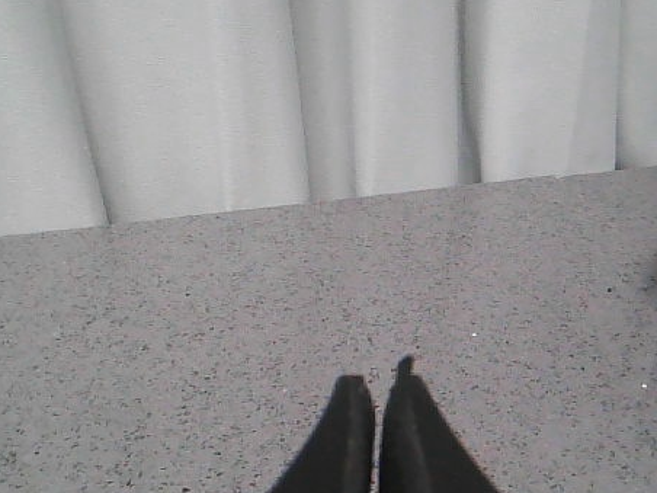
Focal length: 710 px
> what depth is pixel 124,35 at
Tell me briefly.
Close to 51.8cm.
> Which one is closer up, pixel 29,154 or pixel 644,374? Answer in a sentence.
Pixel 644,374 is the nearer one.
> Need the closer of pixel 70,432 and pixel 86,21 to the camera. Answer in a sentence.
The nearer one is pixel 70,432.
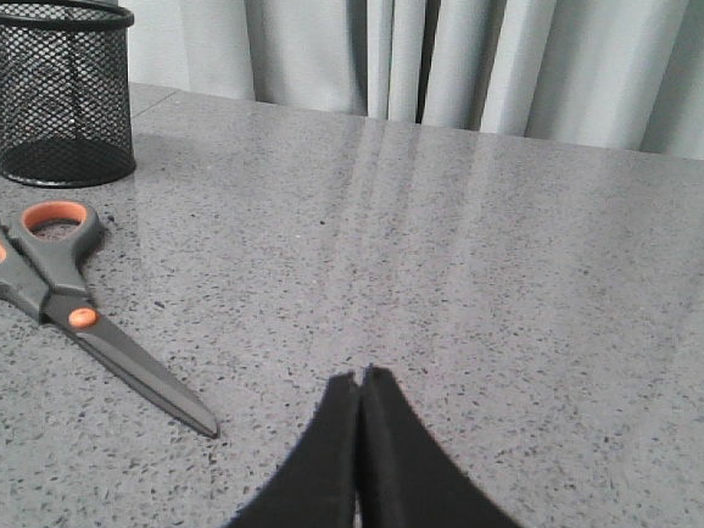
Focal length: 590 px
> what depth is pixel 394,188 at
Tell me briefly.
Close to 42.4cm.
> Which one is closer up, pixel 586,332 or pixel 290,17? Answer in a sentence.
Pixel 586,332 is the nearer one.
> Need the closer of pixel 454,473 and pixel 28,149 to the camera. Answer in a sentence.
The nearer one is pixel 454,473.
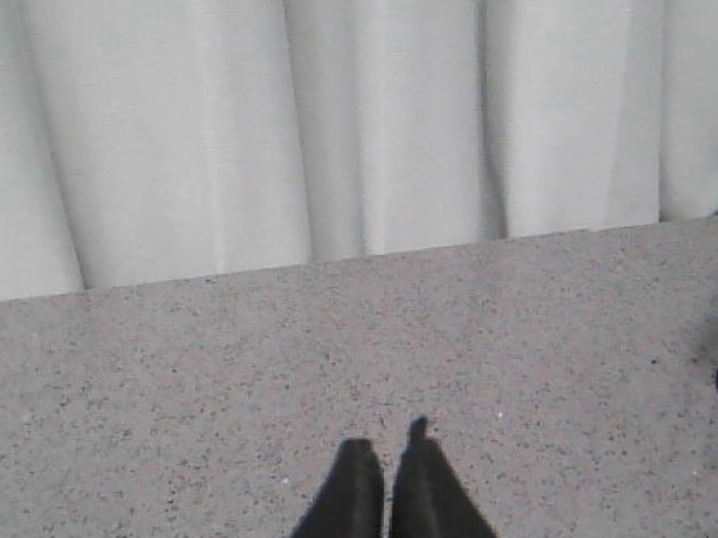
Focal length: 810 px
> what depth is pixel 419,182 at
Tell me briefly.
Close to 58.3cm.
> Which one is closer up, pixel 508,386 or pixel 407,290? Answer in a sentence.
Pixel 508,386 is the nearer one.
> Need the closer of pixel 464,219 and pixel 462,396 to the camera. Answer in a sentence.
The nearer one is pixel 462,396.
